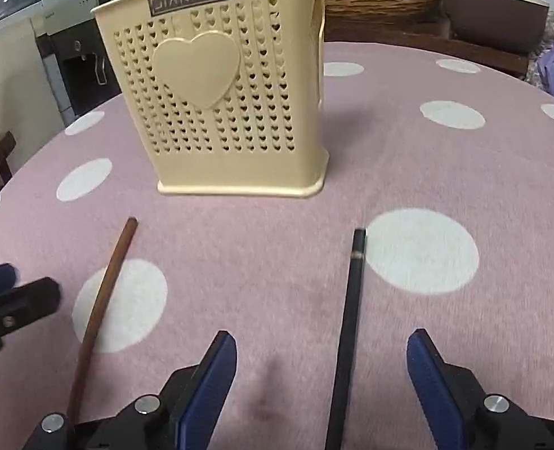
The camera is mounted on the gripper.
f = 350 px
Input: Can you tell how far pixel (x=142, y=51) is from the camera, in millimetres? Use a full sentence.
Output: Measured from the camera, pixel (x=142, y=51) is 186 mm away.
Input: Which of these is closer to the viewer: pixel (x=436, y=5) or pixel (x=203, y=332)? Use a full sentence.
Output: Between pixel (x=436, y=5) and pixel (x=203, y=332), the one closer to the camera is pixel (x=203, y=332).
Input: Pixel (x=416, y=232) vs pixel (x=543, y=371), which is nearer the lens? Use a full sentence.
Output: Between pixel (x=416, y=232) and pixel (x=543, y=371), the one that comes first in depth is pixel (x=543, y=371).
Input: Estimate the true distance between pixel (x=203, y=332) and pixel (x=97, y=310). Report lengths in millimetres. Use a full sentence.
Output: The direct distance between pixel (x=203, y=332) and pixel (x=97, y=310) works out to 73 mm.
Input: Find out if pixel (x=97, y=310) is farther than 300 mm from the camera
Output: no
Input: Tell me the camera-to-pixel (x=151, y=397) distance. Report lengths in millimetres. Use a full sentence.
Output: Looking through the camera, pixel (x=151, y=397) is about 77 mm away.
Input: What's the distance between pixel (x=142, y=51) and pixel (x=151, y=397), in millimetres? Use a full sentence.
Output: The vector from pixel (x=142, y=51) to pixel (x=151, y=397) has a length of 193 mm.
